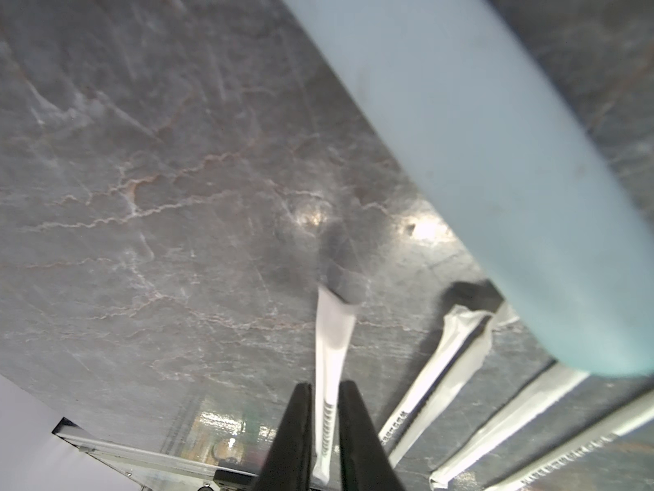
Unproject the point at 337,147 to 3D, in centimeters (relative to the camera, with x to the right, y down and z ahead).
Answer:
(0.2, -2.3, 7.0)

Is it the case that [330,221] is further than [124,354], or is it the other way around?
[124,354]

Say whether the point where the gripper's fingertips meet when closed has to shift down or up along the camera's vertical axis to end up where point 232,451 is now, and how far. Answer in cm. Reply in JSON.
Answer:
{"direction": "down", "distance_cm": 14.6}

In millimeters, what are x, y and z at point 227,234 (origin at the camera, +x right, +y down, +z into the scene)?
(-34, -4, 93)

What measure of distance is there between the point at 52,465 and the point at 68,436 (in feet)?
0.14

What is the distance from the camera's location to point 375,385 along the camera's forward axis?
145 millimetres

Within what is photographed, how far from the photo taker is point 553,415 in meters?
0.14

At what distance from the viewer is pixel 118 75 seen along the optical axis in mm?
67

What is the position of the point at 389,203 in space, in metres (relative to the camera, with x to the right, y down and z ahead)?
(0.017, -0.011, 0.078)

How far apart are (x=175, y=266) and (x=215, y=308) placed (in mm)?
25

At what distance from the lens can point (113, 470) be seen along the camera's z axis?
18.11 inches

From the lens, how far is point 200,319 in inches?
5.09

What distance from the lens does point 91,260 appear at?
0.11 m

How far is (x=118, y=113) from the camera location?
73 mm

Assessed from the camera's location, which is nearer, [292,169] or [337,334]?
[292,169]

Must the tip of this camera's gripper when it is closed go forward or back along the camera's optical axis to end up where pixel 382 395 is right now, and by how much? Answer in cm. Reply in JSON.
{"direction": "forward", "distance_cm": 5.5}

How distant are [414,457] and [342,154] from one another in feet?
0.73

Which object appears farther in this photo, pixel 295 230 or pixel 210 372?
pixel 210 372

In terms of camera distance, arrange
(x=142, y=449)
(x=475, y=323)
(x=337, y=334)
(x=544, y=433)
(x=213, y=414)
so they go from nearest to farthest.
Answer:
(x=475, y=323), (x=337, y=334), (x=544, y=433), (x=213, y=414), (x=142, y=449)

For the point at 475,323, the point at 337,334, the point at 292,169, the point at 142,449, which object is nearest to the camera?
the point at 292,169

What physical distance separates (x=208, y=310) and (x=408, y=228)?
9.4 cm

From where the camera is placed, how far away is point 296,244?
0.302 feet

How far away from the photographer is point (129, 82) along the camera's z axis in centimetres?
6.7

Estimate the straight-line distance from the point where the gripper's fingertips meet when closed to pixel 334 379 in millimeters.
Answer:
46

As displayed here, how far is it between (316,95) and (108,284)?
4.90 inches

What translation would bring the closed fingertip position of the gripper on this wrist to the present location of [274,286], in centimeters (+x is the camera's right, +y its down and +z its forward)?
(-1.8, -3.4, 1.1)

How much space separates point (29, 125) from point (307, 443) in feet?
0.38
